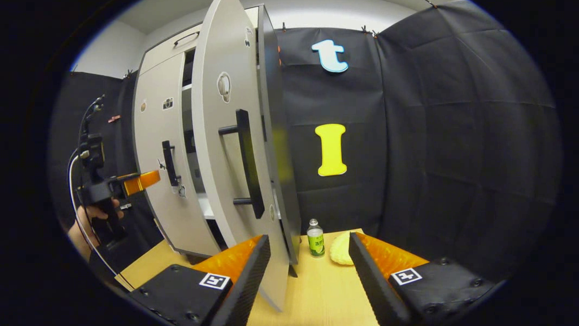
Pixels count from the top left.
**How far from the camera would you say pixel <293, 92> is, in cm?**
54.9 cm, roughly.

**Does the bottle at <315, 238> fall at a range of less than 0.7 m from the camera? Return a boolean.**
true

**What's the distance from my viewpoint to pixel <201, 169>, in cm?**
The depth is 12.0 cm.

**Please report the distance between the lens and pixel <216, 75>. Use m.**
Approximately 0.127 m.

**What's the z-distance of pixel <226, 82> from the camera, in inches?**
5.9 in, roughly.

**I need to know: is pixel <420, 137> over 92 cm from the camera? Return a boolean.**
false

